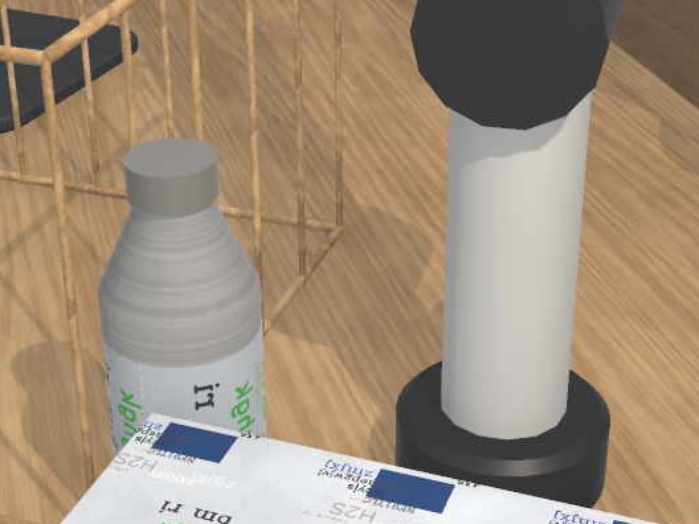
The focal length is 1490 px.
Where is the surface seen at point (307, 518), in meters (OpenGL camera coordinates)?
(-0.012, -0.076, -0.443)

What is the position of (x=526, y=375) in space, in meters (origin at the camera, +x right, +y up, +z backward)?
(0.063, -0.040, -0.532)

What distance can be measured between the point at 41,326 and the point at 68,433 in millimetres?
87

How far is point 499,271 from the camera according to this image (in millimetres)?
512

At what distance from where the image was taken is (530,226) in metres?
0.503

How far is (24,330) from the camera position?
2.223 feet

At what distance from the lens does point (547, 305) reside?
0.520 m

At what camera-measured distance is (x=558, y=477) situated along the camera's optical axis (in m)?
0.536

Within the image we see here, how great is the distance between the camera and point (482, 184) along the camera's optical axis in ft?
1.637

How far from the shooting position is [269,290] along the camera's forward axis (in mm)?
708

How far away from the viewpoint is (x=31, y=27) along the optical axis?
3.263 feet

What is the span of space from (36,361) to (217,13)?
0.448m

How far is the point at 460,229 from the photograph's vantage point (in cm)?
51.4

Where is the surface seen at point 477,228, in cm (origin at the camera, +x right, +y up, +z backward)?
(4.3, 1.1, -50.8)

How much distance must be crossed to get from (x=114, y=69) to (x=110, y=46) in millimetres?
18
